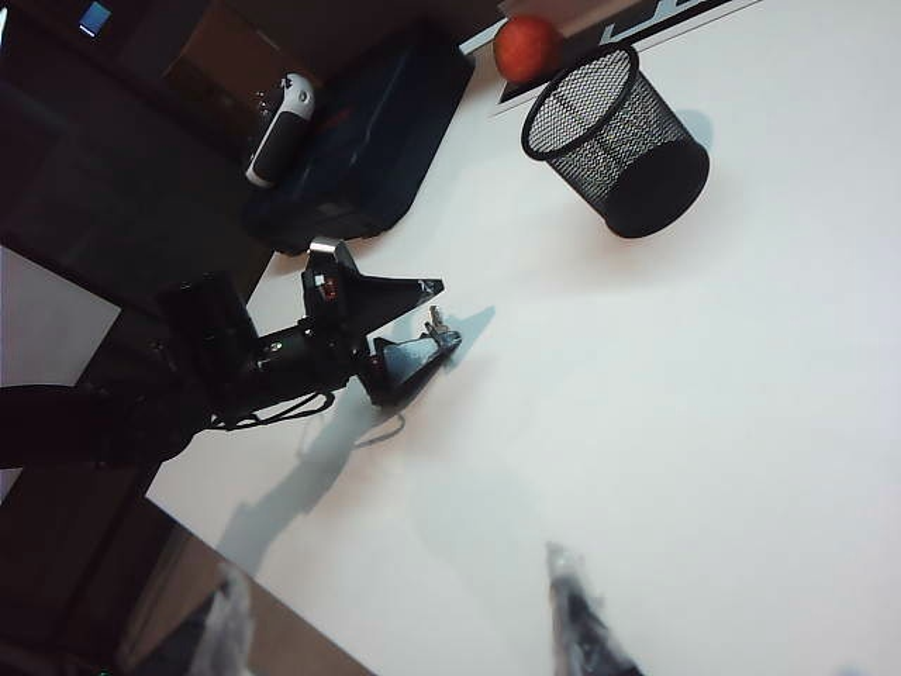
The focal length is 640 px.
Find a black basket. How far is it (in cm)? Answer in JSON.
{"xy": [615, 134], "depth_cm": 39.7}
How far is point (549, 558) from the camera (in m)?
0.38
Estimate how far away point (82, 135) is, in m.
2.71
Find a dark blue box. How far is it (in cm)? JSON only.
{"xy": [359, 141], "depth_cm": 73.9}
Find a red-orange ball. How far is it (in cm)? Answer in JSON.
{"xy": [524, 47], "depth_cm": 67.4}
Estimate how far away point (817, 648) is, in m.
0.26
